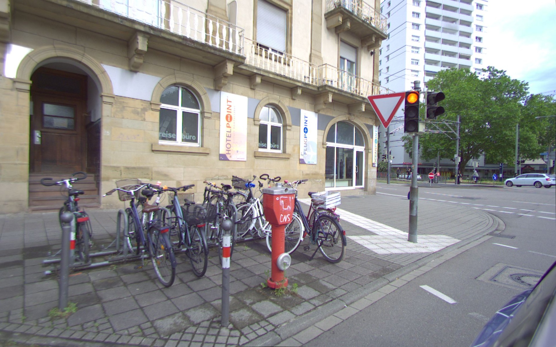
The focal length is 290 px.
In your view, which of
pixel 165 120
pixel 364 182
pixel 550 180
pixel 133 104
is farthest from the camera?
pixel 550 180

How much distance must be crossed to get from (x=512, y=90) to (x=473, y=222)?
5729cm

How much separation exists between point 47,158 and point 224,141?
5.36 metres

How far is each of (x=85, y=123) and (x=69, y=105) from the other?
2.16 feet

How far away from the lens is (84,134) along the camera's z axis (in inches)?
370

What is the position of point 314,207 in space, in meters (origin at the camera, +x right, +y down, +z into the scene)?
(0.77, 0.69, 5.47)

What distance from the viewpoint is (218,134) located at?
9.50 metres

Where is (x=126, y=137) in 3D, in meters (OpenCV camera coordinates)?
(-3.94, -0.83, 7.68)

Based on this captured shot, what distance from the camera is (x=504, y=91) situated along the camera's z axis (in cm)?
5084

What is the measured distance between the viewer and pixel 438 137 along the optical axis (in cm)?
5340

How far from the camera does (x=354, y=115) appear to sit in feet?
47.7

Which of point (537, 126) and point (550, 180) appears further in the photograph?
point (537, 126)

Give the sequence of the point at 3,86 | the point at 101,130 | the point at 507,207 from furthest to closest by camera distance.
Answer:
1. the point at 507,207
2. the point at 101,130
3. the point at 3,86

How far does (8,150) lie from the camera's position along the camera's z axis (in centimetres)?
617

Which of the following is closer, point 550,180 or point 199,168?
point 199,168

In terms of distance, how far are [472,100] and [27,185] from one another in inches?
2274

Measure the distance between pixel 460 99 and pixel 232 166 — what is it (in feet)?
170

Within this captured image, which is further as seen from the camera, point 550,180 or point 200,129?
point 550,180

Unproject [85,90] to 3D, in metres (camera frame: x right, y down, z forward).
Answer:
(-6.16, -2.50, 9.38)

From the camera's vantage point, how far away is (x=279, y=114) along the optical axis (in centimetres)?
1168

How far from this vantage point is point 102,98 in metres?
7.26

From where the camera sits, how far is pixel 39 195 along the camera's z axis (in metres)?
6.95

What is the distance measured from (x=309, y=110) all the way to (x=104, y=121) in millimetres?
7842
